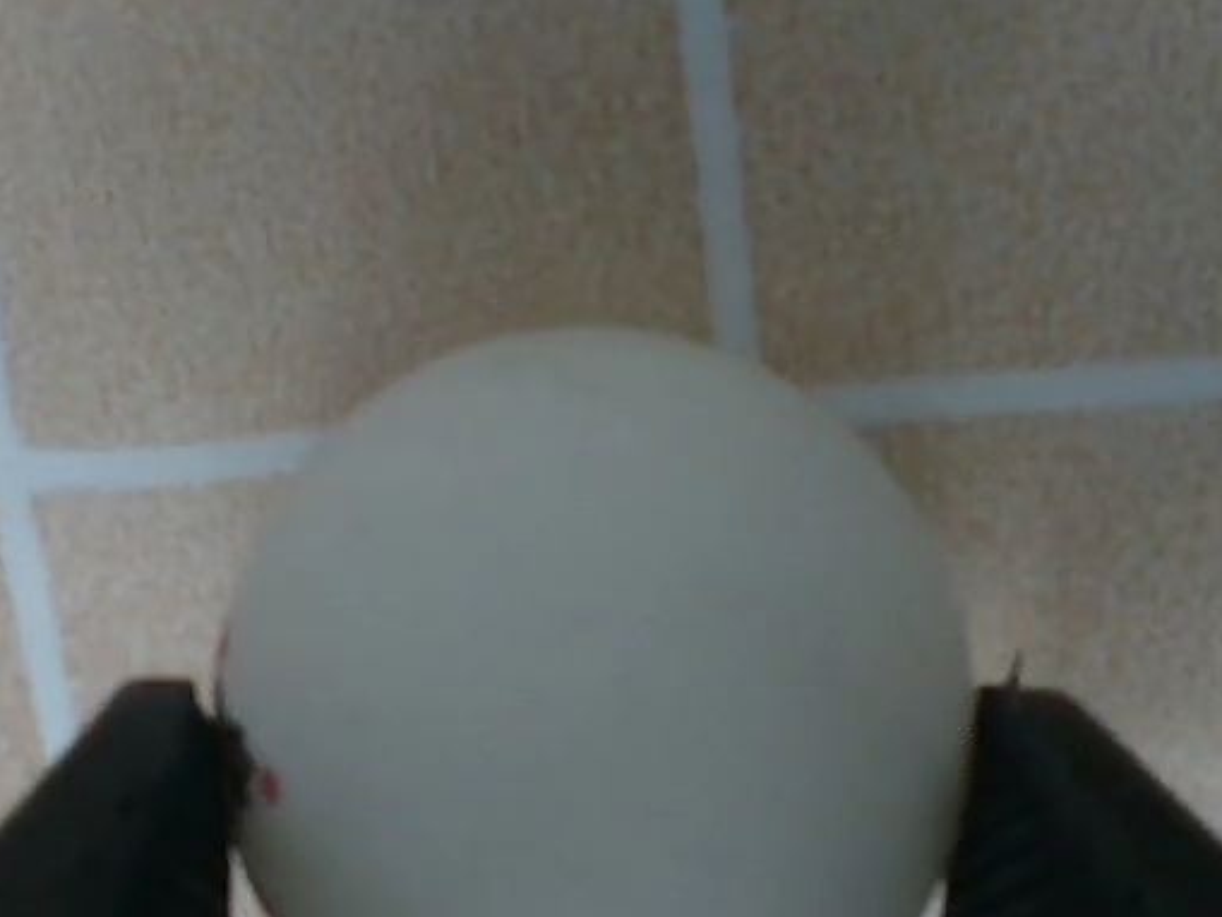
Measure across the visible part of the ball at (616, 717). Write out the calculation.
True span ≈ 3.7 cm
Opposite edges: (226, 717), (971, 717)
Span in the image = 971 - 226 = 745 px
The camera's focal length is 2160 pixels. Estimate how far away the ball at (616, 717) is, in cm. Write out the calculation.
Distance = focal length · true span / span in the image = 2160 · 3.7 / 745 = 10.7 cm
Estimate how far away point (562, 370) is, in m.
0.112
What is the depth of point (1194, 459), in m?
0.131
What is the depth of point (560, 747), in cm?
10.2
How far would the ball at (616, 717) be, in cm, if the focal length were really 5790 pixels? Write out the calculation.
Distance = focal length · true span / span in the image = 5790 · 3.7 / 745 = 28.8 cm
